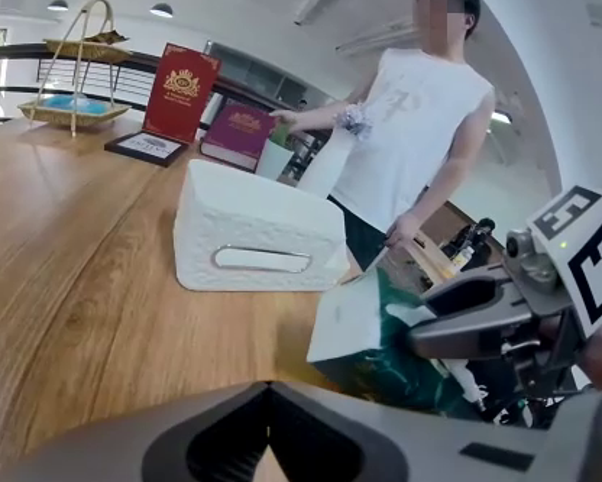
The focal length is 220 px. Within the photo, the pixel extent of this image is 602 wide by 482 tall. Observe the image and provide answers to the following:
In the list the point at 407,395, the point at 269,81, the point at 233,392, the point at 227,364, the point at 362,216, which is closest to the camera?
the point at 233,392

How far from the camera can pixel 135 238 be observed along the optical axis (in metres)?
0.22

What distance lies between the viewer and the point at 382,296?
0.541 ft

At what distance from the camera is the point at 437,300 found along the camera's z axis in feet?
0.65

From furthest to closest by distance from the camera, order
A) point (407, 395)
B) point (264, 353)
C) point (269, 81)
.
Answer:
point (269, 81) > point (264, 353) > point (407, 395)

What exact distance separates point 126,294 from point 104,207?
0.519 ft

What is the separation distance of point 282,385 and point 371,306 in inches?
3.85

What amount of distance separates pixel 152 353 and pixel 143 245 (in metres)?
0.14

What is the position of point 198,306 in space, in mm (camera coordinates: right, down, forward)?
(-105, 66, 201)

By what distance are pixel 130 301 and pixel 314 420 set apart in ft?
0.63

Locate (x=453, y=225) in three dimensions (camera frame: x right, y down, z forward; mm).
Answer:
(2799, -363, 3717)

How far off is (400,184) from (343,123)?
291 mm

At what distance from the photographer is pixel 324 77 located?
5115mm

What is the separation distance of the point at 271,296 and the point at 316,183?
40.9cm

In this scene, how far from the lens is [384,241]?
2.560 feet

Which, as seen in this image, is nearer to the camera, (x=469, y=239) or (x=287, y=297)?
(x=287, y=297)

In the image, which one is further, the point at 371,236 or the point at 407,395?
the point at 371,236

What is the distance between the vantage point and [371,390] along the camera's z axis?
15.4 cm

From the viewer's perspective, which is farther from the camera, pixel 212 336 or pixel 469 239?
pixel 469 239

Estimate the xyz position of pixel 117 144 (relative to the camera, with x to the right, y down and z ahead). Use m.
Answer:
(-0.390, -0.233, 0.373)

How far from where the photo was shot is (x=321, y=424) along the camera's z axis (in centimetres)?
5.7

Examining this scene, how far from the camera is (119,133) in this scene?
44.5 centimetres

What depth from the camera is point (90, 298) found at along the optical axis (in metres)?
0.14
